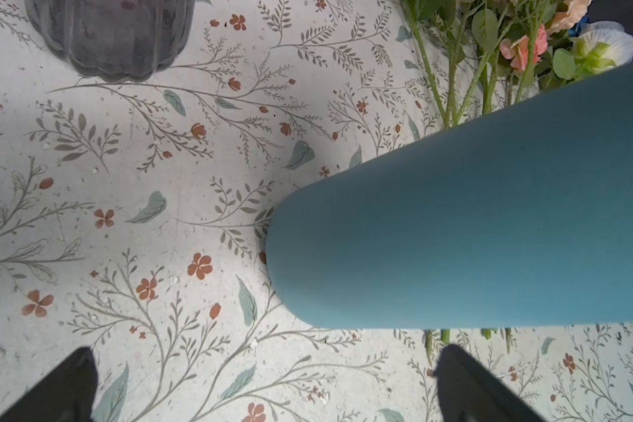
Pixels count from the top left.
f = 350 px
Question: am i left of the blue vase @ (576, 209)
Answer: yes

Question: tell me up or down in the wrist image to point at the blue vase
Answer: up

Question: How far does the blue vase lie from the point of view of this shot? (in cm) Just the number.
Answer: 9.7

